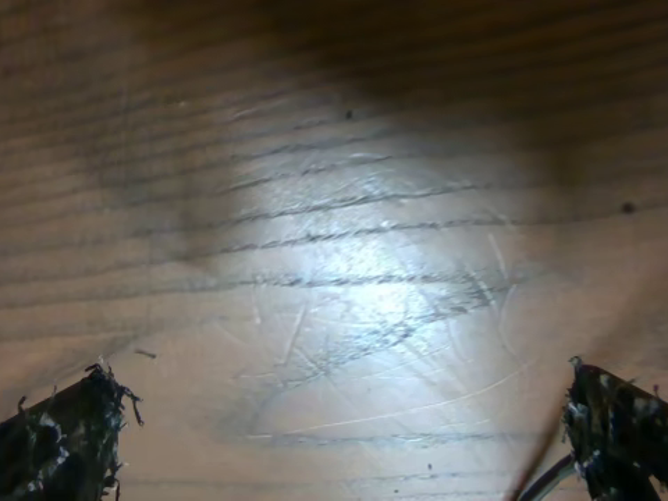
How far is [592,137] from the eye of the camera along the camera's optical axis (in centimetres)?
10.0

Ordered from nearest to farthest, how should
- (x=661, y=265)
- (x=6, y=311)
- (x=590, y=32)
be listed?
(x=590, y=32)
(x=661, y=265)
(x=6, y=311)

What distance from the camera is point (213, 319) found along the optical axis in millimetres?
131

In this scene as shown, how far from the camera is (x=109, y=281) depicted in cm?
12.7

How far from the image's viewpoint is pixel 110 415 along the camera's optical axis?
0.305 ft

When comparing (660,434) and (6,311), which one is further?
(6,311)

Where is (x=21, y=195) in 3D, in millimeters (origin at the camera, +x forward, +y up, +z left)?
(116, 14, 81)

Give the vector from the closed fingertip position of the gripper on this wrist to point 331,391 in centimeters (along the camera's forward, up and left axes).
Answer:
(4.7, -1.0, 0.0)

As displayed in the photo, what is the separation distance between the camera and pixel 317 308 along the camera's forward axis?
0.13m

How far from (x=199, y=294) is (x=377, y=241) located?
5.3 cm

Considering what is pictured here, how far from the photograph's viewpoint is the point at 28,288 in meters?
0.13

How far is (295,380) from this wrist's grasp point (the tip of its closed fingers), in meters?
0.05

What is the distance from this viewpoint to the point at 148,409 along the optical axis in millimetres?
152

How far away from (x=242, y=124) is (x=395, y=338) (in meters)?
0.07

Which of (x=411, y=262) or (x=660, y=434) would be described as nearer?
(x=660, y=434)

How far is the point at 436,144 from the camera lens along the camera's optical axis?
103mm

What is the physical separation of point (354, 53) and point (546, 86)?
0.04 metres

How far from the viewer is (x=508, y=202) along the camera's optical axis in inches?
4.26

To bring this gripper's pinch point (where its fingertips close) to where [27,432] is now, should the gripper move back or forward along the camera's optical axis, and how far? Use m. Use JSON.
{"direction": "back", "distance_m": 0.026}

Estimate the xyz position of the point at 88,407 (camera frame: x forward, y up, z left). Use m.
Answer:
(0.084, -0.029, 0.046)

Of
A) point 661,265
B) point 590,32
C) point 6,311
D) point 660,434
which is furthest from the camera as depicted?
point 6,311

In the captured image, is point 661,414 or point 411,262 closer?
point 661,414

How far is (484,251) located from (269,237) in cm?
5.5

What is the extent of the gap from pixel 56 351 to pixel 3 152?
65 mm

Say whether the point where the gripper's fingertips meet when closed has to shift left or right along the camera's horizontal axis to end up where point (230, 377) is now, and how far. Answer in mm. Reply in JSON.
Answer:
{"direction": "left", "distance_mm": 32}

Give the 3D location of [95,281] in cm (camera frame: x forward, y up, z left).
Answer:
(12.8, -0.9, 6.8)

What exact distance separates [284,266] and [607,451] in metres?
0.08
